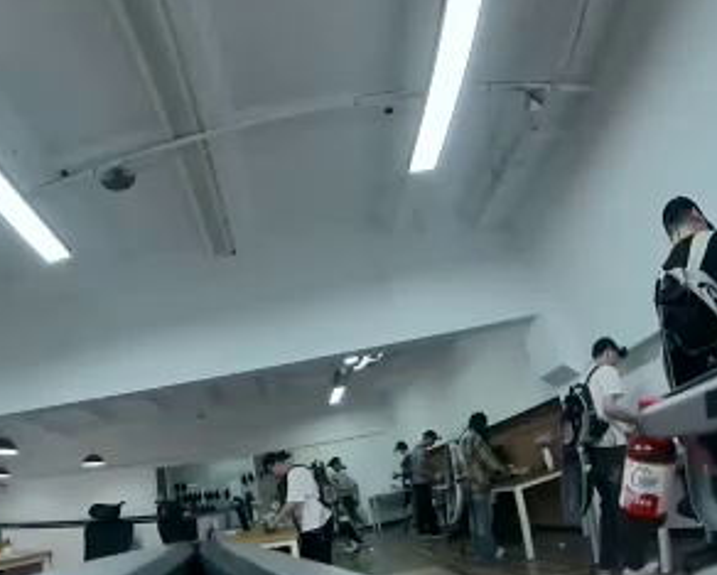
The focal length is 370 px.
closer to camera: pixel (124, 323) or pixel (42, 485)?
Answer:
Pixel (124, 323).
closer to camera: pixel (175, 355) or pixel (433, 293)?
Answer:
Pixel (175, 355).
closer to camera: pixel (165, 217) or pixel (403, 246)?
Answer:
Pixel (165, 217).
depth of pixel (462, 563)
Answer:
3.49 m.
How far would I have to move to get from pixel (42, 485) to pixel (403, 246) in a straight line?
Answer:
6.09 m.
